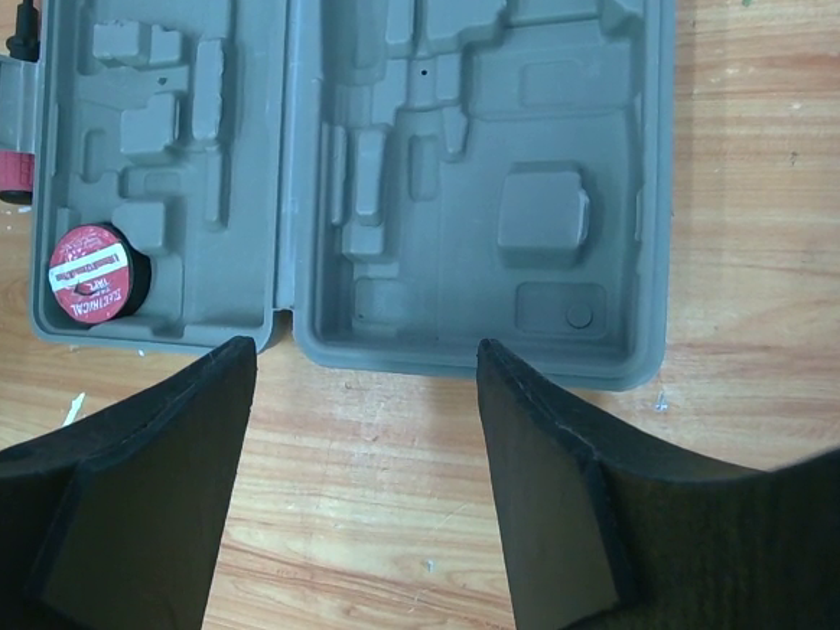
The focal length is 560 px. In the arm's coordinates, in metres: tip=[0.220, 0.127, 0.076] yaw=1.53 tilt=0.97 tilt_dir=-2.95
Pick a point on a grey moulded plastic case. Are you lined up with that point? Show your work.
Grey moulded plastic case: at (397, 140)
Going straight down, the gripper lands at: (409, 346)
Offset right in the picture ≈ -0.007 m
Offset up in the picture ≈ 0.074 m
Picture right, in the arm's axes = (cos(yaw), sin(yaw)) = (cos(1.53), sin(1.53)) = (0.041, 0.999)
Picture up, in the arm's axes = (-sin(yaw), cos(yaw)) = (-0.999, 0.041)
Move = offset right × picture right + offset up × picture up = -0.007 × (0.041, 0.999) + 0.074 × (-0.999, 0.041) = (-0.074, -0.004) m
Goal = tip + move = (0.220, 0.127) + (-0.074, -0.004) = (0.146, 0.123) m
Distance to move = √((-0.074)² + (-0.004)²) = 0.074 m
Lined up (within 0.02 m)? 0.074 ≥ 0.02, so no
